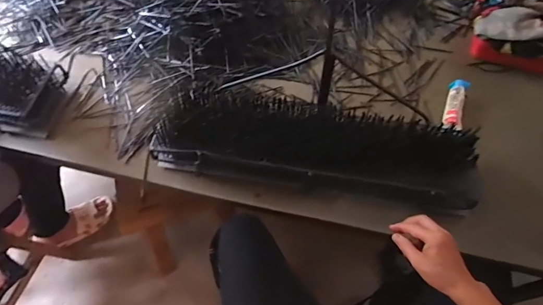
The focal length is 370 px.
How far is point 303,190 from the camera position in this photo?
2.370 ft

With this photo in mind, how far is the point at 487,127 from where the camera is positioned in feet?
3.62

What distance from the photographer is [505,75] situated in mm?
931

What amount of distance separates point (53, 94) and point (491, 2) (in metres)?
1.11

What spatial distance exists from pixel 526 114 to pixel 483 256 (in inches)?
19.48

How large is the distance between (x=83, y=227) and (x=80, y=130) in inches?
21.74

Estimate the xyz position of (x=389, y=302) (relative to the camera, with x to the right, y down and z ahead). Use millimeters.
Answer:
(331, 423, 1029)

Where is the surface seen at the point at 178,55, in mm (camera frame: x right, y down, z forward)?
(-222, -233, 881)

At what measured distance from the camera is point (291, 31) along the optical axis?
94.7 cm

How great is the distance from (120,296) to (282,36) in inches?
37.27

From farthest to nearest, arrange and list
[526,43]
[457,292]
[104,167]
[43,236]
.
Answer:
[43,236], [526,43], [104,167], [457,292]

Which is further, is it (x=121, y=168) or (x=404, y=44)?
(x=404, y=44)

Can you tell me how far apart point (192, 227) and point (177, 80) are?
51.1cm

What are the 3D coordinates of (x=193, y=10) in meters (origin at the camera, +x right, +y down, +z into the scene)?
(-0.182, -0.331, 0.858)

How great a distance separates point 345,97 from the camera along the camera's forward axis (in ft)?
2.76

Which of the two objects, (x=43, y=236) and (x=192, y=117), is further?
(x=43, y=236)

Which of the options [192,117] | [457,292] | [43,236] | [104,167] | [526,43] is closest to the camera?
[457,292]

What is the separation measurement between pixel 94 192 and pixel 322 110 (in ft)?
3.22

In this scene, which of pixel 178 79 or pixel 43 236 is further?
pixel 43 236

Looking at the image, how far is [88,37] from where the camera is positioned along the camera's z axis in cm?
95.8

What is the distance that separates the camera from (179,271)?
1190 millimetres

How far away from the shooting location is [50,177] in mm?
1130

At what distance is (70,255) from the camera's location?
3.985 feet
